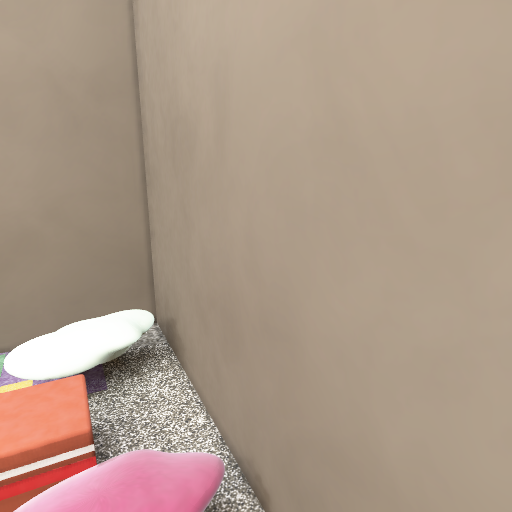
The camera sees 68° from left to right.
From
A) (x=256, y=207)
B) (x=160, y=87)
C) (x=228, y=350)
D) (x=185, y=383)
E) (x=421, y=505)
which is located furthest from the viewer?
(x=185, y=383)

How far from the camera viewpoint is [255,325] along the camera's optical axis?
94.7 centimetres

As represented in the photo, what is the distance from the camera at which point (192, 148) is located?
1.21m

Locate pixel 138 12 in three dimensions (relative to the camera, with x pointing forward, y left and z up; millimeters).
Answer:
(1630, 502, 1040)

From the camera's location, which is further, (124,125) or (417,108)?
(124,125)

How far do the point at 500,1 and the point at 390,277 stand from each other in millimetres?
319

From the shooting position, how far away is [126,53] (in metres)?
1.75

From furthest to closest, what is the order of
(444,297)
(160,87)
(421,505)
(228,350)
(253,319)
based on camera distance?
1. (160,87)
2. (228,350)
3. (253,319)
4. (421,505)
5. (444,297)

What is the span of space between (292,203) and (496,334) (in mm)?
414

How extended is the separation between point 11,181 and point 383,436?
1774mm

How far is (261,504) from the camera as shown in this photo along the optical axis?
106.1 cm

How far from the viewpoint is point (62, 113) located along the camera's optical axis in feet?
5.55

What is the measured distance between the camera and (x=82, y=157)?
1771 millimetres

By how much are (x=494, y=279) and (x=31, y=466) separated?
45.02 inches

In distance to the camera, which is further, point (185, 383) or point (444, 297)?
point (185, 383)

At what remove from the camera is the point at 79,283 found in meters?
1.91

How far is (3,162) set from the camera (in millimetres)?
1640

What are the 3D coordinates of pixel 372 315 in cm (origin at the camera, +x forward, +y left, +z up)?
(56.5, -17.3, -8.8)

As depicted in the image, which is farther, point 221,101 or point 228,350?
point 228,350

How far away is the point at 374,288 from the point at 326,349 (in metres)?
0.18

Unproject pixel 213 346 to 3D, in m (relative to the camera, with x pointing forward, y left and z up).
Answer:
(1.272, 0.142, -0.302)

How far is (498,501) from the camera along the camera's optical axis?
1.384ft

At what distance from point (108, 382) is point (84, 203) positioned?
83.7 centimetres
